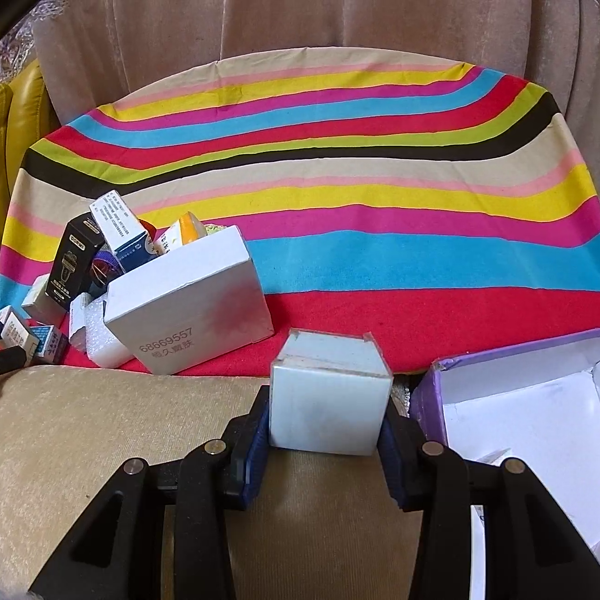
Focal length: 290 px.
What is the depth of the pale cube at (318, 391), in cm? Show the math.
Real span ≈ 4.1 cm
Endpoints: (270, 387), (389, 397)
Apparent span = sqrt((389 - 270)^2 + (397 - 387)^2) = 119 px
Depth = focal length * real span / apparent span = 290 * 4.1 / 119 = 10.0 cm
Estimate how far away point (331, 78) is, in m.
0.41
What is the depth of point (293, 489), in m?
0.10
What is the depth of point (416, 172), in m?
0.31
